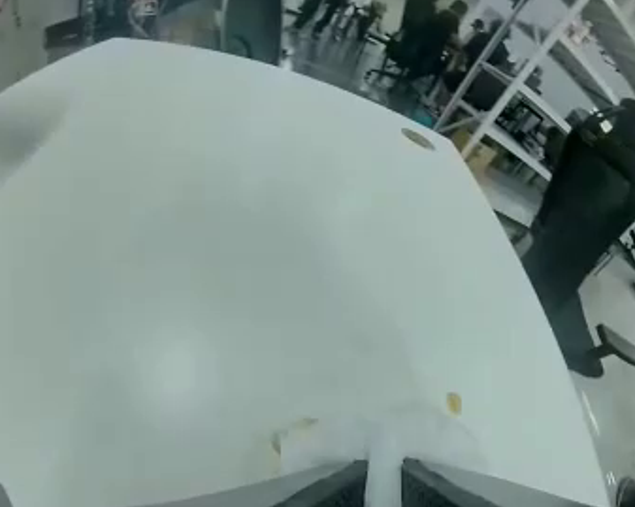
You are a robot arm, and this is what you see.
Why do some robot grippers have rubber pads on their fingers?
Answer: Rubber adds friction and a little give, so the gripper can hold things without slipping or damaging them.
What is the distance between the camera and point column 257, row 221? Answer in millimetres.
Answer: about 184 millimetres
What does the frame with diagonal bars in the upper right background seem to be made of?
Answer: Painted metal, most likely
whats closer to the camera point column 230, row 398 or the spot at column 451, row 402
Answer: point column 230, row 398
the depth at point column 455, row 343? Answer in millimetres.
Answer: about 158 millimetres
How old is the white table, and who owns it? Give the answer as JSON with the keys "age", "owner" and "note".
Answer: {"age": null, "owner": null, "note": "can't tell either of these from the photo"}
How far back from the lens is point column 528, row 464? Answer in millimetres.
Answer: about 106 millimetres
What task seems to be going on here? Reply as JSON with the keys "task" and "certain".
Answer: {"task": "a gripper is working close to a white tabletop, but the exact job is unclear", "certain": false}
